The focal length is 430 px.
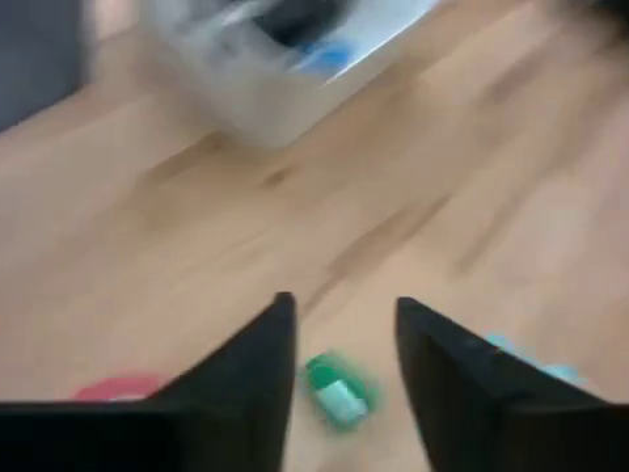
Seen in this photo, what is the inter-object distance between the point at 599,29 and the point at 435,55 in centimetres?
28.8

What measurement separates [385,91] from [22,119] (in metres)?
0.29

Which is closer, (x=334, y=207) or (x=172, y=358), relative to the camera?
(x=172, y=358)

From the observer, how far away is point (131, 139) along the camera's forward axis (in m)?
0.27

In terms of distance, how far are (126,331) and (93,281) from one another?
0.108 ft

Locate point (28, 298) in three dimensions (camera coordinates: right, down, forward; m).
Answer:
(-0.145, 0.031, 0.210)

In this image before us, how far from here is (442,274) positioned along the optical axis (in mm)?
317

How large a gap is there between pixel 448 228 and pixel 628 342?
188 mm

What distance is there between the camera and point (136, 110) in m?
0.28

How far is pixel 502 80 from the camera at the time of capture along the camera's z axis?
47.7 cm

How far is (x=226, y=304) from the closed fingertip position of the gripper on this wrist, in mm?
151

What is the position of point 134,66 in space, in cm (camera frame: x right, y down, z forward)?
(-12.8, -12.0, 29.8)

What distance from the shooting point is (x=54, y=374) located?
0.20 m

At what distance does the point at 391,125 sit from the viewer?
14.66 inches

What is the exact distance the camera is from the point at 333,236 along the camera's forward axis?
297 millimetres

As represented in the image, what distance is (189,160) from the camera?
28.1 centimetres

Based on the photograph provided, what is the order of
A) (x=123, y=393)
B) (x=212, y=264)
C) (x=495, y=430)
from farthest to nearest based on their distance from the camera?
1. (x=212, y=264)
2. (x=123, y=393)
3. (x=495, y=430)

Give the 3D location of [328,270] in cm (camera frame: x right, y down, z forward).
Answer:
(0.9, 2.3, 28.3)

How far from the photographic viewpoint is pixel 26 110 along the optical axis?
9.54 inches

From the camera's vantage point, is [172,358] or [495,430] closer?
[495,430]

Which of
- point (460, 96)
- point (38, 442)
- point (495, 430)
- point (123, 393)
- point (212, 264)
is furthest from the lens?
point (460, 96)

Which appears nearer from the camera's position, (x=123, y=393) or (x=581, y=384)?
(x=123, y=393)

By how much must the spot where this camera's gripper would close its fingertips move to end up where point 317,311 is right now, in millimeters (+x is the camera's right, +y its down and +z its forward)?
(-7, 27, 157)

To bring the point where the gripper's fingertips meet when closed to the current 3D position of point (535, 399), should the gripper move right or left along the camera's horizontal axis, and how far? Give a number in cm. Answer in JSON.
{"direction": "right", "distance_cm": 2.2}

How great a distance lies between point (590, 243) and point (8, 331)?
1.512 ft

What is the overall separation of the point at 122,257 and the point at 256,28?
189 millimetres

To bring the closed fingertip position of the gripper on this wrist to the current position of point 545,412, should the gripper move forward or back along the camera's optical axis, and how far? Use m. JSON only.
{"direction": "back", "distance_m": 0.058}
